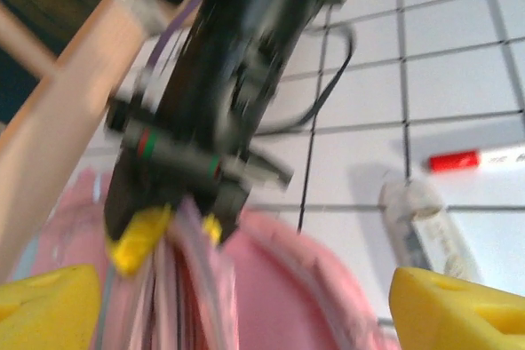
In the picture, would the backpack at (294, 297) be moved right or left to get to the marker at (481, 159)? Right
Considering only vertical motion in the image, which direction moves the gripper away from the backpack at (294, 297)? Up
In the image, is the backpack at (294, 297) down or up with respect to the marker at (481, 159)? Down
